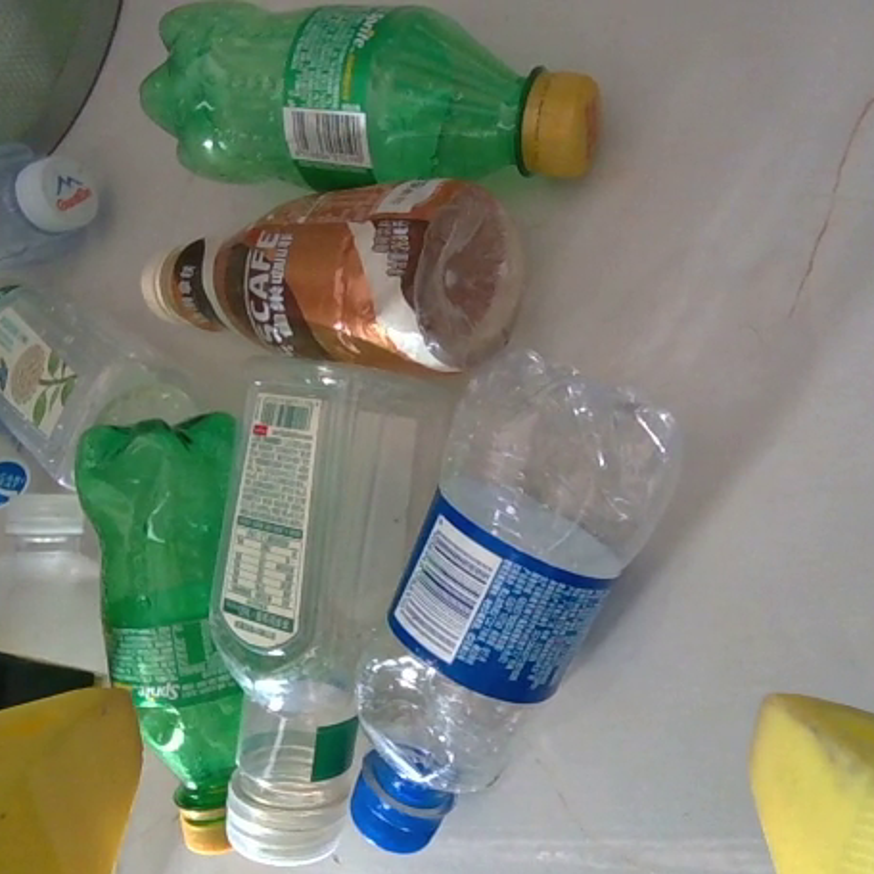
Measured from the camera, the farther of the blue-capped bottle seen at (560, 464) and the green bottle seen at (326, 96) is the green bottle.
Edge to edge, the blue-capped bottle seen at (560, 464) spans 0.05 metres.
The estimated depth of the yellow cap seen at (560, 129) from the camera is 0.22 metres.
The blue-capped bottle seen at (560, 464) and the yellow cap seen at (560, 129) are 0.11 metres apart.
